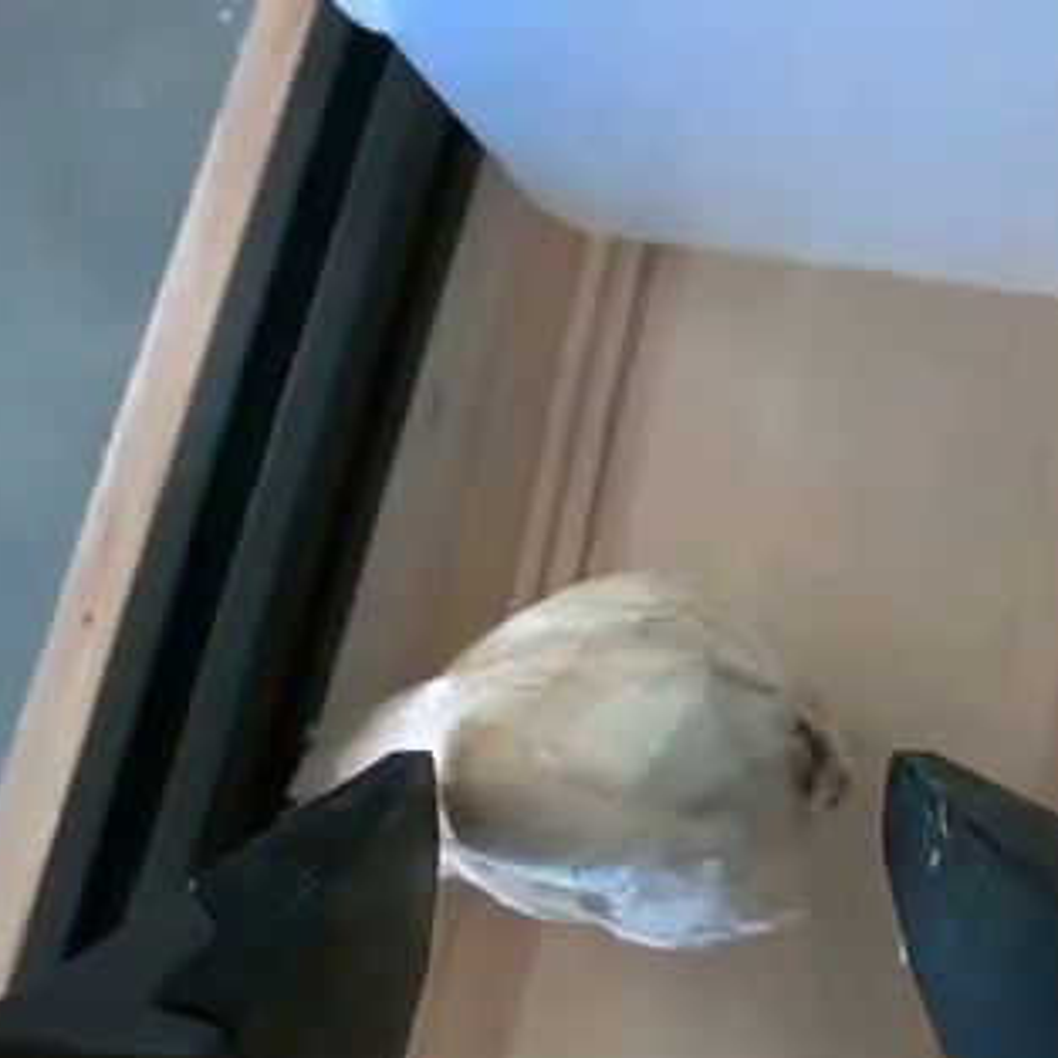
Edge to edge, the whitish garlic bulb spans 4.4 centimetres.
